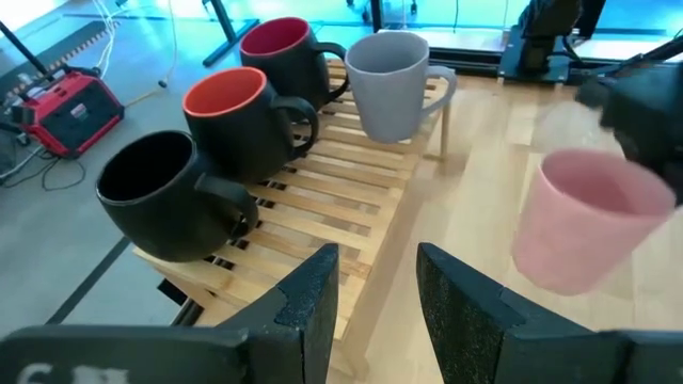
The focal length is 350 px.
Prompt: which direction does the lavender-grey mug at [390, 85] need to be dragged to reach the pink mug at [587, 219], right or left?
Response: Right.

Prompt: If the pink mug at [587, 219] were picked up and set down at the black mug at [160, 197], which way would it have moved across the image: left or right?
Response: Left.

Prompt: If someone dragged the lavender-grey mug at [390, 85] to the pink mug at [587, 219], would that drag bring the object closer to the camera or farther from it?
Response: Closer.

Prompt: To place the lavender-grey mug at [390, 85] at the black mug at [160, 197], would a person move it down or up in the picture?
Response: Down.

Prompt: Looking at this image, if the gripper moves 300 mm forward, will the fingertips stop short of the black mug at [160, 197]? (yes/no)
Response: No.

